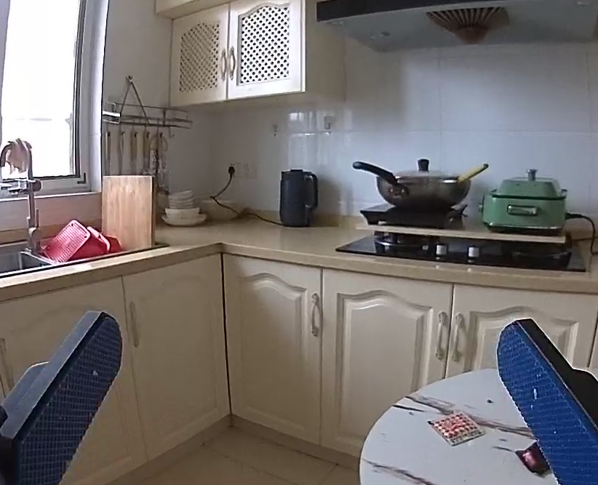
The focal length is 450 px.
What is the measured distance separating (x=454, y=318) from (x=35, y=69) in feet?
6.075

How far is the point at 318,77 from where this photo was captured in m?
1.779

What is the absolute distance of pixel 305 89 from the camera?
1.712 meters

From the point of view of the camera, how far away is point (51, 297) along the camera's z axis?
3.570ft

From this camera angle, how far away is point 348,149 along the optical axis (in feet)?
6.527

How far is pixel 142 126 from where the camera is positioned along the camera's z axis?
197.6 centimetres

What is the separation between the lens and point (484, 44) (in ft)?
5.246

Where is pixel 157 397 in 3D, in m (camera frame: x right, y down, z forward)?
(-0.485, 0.547, 1.463)

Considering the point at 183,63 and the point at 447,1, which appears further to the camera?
the point at 183,63

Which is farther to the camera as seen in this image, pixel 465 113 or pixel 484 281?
pixel 465 113

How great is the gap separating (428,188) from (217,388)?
110.0 cm

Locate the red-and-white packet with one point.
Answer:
[455, 427]

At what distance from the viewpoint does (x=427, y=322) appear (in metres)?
1.310

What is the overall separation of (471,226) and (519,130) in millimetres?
569

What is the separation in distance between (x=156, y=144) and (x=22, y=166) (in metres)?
0.720

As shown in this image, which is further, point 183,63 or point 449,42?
point 183,63

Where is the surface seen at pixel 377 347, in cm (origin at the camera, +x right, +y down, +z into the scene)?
(24.7, 34.0, 141.3)

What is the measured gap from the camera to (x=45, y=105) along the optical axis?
1656 millimetres
